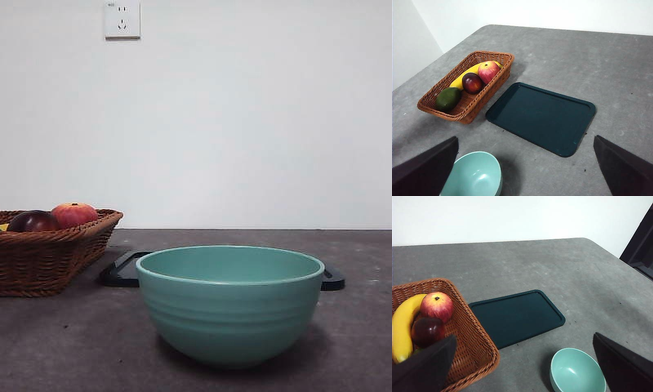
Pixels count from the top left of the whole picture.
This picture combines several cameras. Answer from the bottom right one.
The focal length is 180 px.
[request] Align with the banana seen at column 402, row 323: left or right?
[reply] left
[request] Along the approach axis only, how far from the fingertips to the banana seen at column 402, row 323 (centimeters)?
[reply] approx. 23.2 centimeters
